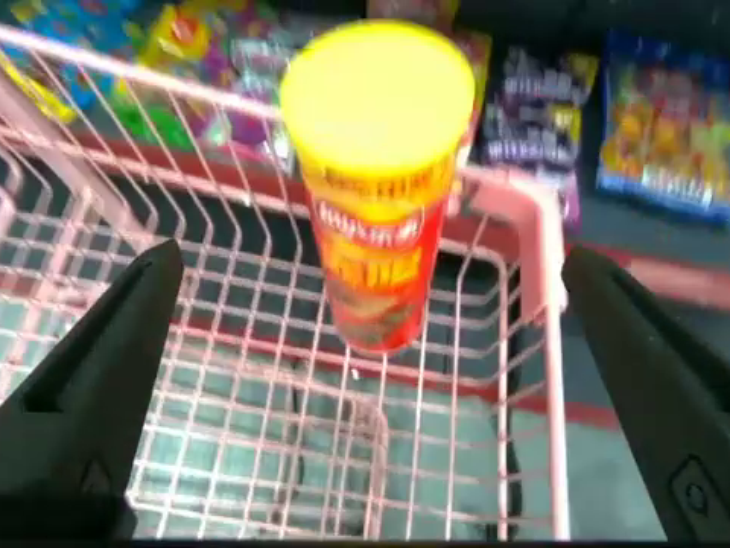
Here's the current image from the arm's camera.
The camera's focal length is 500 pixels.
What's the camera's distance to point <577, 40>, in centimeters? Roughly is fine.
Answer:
64 centimeters.
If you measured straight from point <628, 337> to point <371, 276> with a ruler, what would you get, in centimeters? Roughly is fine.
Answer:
14 centimeters.
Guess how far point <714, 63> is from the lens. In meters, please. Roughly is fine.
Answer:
0.62 meters.
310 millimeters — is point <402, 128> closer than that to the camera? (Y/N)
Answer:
Y.
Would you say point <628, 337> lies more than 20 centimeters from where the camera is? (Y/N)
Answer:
N.
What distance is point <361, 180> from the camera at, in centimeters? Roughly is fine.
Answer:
17 centimeters.
